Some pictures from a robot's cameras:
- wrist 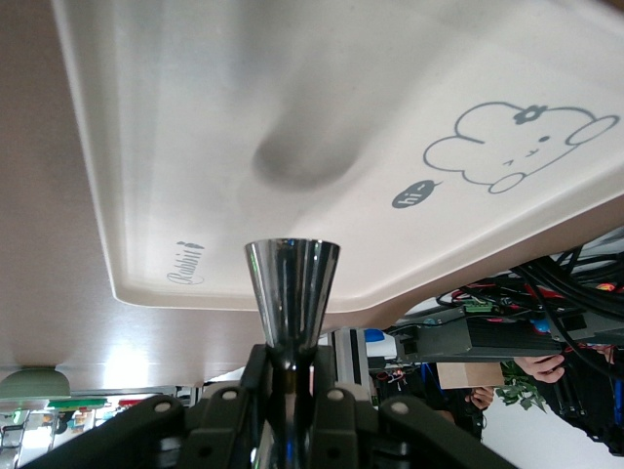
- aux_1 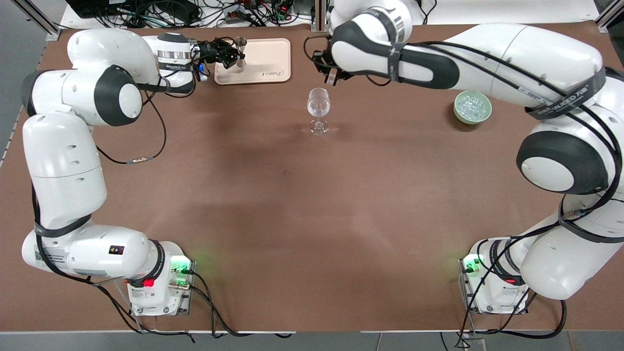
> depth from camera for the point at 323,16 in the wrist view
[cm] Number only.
9.7
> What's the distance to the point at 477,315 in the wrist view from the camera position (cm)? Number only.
42.5
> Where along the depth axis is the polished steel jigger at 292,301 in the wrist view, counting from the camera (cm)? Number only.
13.9
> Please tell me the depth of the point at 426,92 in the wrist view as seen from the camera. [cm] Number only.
12.5
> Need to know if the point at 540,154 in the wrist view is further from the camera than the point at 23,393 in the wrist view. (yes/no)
No.
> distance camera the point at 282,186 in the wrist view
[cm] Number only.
17.4
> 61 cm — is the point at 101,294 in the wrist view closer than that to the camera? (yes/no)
Yes.
